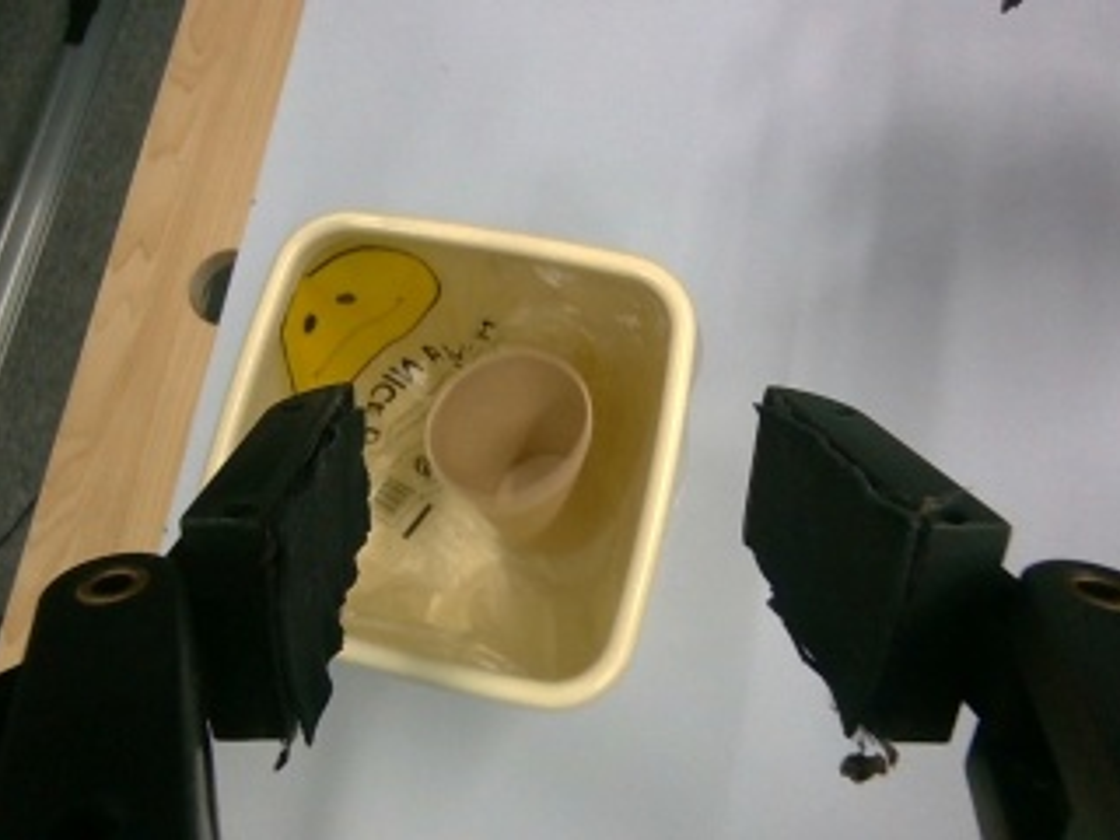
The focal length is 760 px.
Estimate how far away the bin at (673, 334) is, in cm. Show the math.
Real span ≈ 15.7 cm
Edges: (394, 671), (497, 232)
Span in pixels = √((497 − 394)² + (671 − 232)²) = 451 px
Distance from the camera = focal length × real span / span in pixels = 760 × 15.7 / 451 = 26.5 cm
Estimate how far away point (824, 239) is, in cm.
41.3
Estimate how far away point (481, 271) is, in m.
0.30
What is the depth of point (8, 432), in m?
1.18
